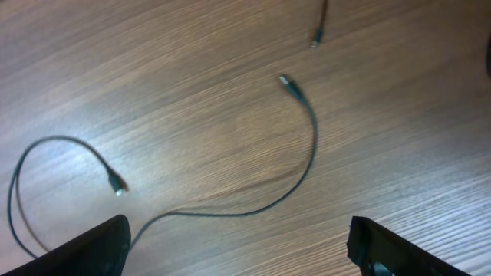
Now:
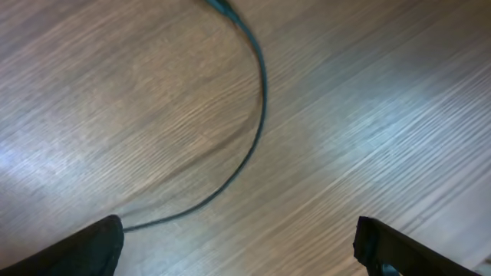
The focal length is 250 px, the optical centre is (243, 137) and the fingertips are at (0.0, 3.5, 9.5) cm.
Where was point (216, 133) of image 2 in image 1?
[275, 170]
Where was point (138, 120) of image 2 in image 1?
[231, 150]
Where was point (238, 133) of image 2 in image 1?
[289, 173]
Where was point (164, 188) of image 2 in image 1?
[234, 196]
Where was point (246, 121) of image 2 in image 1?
[297, 166]
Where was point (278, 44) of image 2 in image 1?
[329, 122]
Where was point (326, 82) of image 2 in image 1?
[360, 153]
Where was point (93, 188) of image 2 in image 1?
[193, 184]
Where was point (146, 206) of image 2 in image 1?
[219, 205]
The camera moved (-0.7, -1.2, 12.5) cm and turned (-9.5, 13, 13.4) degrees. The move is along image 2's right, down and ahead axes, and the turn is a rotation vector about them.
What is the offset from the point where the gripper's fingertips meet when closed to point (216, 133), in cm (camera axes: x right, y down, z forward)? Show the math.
Match in image 1: (275, 170)
Lens distortion: small
Corrected for the turn = (275, 170) rotated by (9.5, -13, -13.4) degrees = (220, 127)
Shift in y = 127 − 133 = -6 px, too small to triangulate
Estimated depth ≈ 23.8 cm
Right of the camera = (x − centre x) × depth ÷ focal length = (216 − 243) × 23.8 ÷ 250 = -2.6 cm
Down from the camera = (y − centre y) × depth ÷ focal length = (133 − 137) × 23.8 ÷ 250 = -0.4 cm
Offset = (right, down, depth) − fingertips = (-2.6, -0.4, 23.8) − (0.0, 3.5, 9.5) = (-2.6, -3.9, 14.3) cm
If I closed now, would that point be between the fingertips? no
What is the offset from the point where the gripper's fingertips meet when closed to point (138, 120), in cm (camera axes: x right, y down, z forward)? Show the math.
Match in image 1: (231, 150)
Lens distortion: small
Corrected for the turn = (231, 150) rotated by (9.5, -13, -13.4) degrees = (171, 118)
Shift in x = 171 − 138 = 33 px
Pixels from centre = 171 − 243 = -72 px
Depth = (focal length × move right − pixels from centre × move ahead) ÷ shift = (250 × (-0.7) − (-72) × 12.5) ÷ 33 = (-175 − (-900)) ÷ 33 = 725 ÷ 33 = 22.0 cm
Right of the camera = (x − centre x) × depth ÷ focal length = (138 − 243) × 22.0 ÷ 250 = -9.2 cm
Down from the camera = (y − centre y) × depth ÷ focal length = (120 − 137) × 22.0 ÷ 250 = -1.5 cm
Offset = (right, down, depth) − fingertips = (-9.2, -1.5, 22.0) − (0.0, 3.5, 9.5) = (-9.2, -5.0, 12.5) cm
If I closed now, would that point be between the fingertips? no
